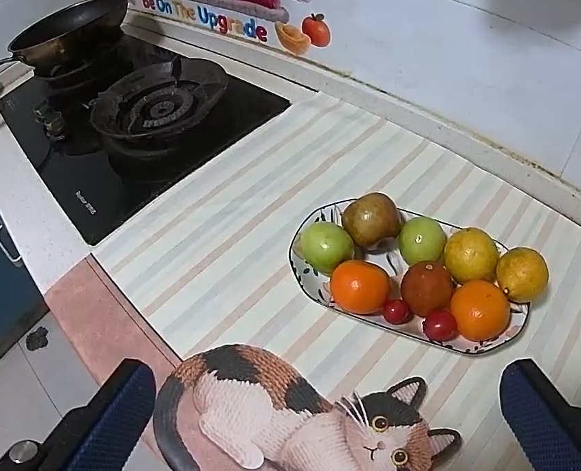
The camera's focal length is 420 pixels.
range to the spot at pixel (x=421, y=210): 54 centimeters
the oval patterned plate located at (x=502, y=342) distance from the spot at pixel (x=238, y=99): 58 centimeters
striped cat-print mat visible: yes
the spot at pixel (x=410, y=56) depth from viewpoint: 56 centimeters
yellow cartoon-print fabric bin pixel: no yellow cartoon-print fabric bin visible
